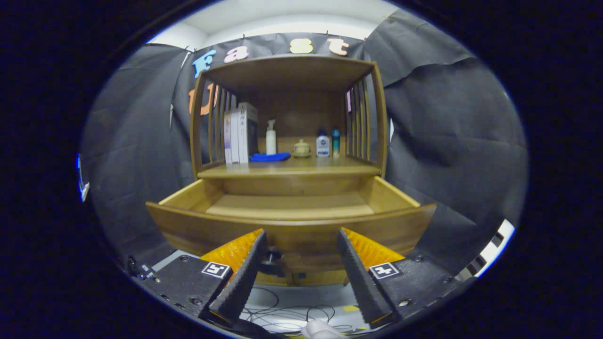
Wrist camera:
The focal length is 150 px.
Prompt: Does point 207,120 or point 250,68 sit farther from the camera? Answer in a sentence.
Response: It would be point 207,120.

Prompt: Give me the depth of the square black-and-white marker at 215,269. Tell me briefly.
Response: 5.8 centimeters, roughly.

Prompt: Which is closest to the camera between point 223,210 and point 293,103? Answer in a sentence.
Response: The closer one is point 223,210.

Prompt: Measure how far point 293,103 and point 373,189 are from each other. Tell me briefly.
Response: ~55.5 centimeters

